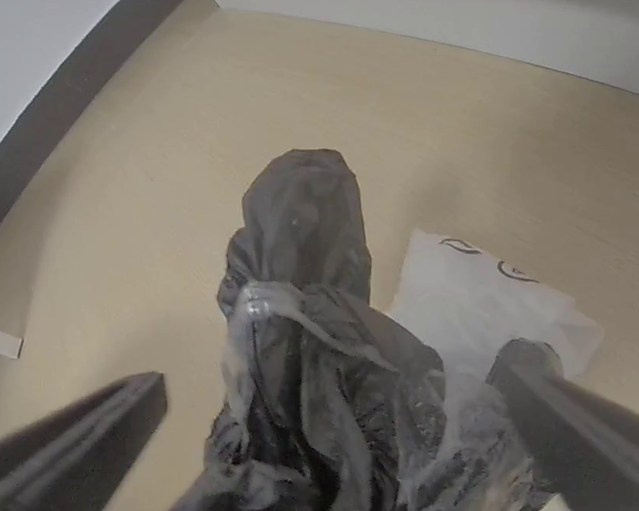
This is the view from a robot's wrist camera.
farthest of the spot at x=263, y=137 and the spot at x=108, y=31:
spot at x=108, y=31
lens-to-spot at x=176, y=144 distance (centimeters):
43.9
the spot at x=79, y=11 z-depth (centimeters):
57.5
